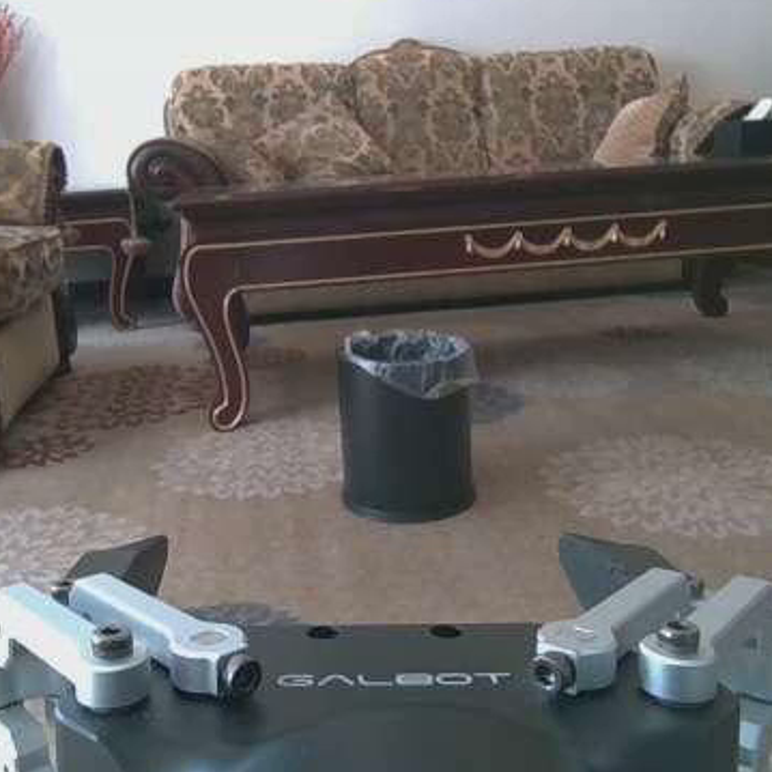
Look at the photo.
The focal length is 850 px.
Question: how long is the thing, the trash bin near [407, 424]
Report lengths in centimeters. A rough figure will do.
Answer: The longest side of the trash bin near [407, 424] is approximately 32 centimeters.

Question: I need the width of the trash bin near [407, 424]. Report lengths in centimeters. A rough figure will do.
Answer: The trash bin near [407, 424] is approximately 21 centimeters in width.

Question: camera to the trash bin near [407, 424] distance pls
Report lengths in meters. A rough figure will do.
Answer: The z-distance from the camera to the trash bin near [407, 424] is 1.31 meters.

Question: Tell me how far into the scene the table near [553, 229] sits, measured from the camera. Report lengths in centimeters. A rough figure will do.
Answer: The camera sees the table near [553, 229] at a depth of 185 centimeters.

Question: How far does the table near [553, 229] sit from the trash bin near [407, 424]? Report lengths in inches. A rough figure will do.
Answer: Measured point to point, the trash bin near [407, 424] and the table near [553, 229] are 30 inches apart.

